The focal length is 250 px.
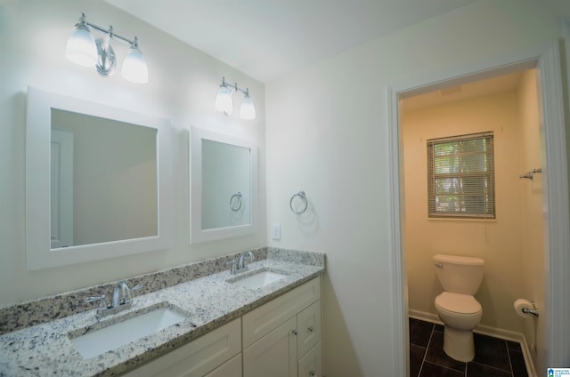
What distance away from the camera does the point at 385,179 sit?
158 centimetres

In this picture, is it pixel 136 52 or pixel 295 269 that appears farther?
pixel 295 269

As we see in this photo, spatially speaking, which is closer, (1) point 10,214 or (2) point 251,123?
(1) point 10,214

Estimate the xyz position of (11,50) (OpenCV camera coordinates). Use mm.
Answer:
(-1097, -555, 999)

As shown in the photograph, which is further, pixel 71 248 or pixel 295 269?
pixel 295 269

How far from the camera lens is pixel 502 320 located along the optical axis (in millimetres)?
2387

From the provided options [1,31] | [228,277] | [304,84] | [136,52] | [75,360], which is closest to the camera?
[75,360]

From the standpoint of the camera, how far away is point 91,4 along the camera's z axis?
121 cm

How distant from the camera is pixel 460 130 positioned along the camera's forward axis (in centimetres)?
260

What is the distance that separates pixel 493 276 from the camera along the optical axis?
7.94ft

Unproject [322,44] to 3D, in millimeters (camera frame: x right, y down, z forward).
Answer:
(252, -962, 1658)

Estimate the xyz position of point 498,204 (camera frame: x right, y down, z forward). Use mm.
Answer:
(2055, 159, 2402)

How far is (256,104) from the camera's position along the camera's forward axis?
2.09 meters

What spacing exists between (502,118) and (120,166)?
319 centimetres

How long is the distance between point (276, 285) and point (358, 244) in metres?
0.63

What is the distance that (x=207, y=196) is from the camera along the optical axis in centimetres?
169

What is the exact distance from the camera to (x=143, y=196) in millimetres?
1381

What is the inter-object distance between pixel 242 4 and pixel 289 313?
1713 millimetres

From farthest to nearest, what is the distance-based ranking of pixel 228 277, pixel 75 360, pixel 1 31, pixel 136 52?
pixel 228 277 → pixel 136 52 → pixel 1 31 → pixel 75 360

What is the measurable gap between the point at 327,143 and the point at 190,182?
99 centimetres

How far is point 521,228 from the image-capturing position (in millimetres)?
2277

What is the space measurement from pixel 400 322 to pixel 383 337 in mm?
161

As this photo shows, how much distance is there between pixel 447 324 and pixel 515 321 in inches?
31.7
